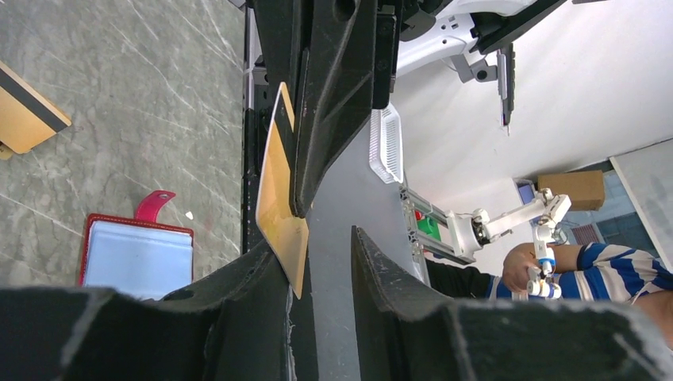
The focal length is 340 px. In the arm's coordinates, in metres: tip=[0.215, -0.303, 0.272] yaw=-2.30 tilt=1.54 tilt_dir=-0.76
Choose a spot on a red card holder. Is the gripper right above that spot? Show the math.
Red card holder: at (152, 202)
Where the gripper would land: (98, 331)
Gap right in the image ≈ -0.004 m
Gap up in the image ≈ 0.121 m
Image right, in the arm's axes = (cos(yaw), sin(yaw)) = (cos(-2.30), sin(-2.30)) = (-0.666, -0.746)
Image up, in the arm's axes = (-sin(yaw), cos(yaw)) = (0.746, -0.666)
Move = gap right × image right + gap up × image up = -0.004 × (-0.666, -0.746) + 0.121 × (0.746, -0.666) = (0.093, -0.078) m
Goal = tip + move = (0.215, -0.303) + (0.093, -0.078) = (0.308, -0.381) m
Distance to move = √(0.093² + (-0.078)²) = 0.121 m
Lined up (within 0.02 m)? 0.121 ≥ 0.02, so no
